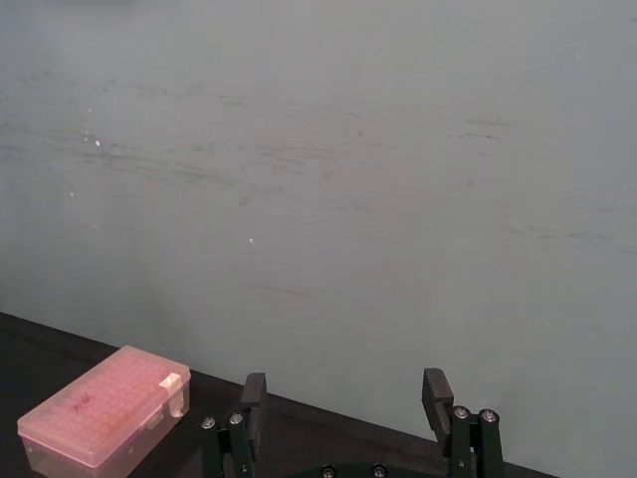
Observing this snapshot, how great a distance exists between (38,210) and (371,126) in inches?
29.22

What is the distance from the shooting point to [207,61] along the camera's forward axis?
61.9 centimetres

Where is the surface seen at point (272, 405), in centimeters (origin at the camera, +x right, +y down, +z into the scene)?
(-5.4, 17.4, 42.4)

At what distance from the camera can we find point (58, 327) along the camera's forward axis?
0.96 m

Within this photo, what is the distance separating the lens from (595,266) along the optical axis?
550mm

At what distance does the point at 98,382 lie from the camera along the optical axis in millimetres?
361

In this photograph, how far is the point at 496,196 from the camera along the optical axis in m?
0.56

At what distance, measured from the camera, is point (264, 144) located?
639 mm

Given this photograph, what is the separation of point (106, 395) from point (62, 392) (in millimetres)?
39

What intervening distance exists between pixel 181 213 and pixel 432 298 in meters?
0.47

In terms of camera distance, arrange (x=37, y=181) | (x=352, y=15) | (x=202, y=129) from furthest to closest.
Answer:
(x=37, y=181), (x=202, y=129), (x=352, y=15)

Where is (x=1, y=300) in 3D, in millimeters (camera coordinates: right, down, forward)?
(-818, 140, 990)

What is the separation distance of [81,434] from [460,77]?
0.57 metres

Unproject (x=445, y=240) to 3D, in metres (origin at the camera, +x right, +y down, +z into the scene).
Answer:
(0.189, -0.007, 0.602)

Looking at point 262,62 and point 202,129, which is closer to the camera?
point 262,62

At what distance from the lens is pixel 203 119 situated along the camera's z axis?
655 mm

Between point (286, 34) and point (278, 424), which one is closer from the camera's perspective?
point (278, 424)

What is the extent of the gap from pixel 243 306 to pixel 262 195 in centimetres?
23.0

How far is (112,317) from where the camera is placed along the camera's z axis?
0.89 metres

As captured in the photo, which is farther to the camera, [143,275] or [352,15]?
[143,275]

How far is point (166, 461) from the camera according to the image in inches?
13.85

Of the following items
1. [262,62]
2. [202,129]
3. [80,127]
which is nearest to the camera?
[262,62]

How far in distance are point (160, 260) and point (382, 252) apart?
44.8 cm
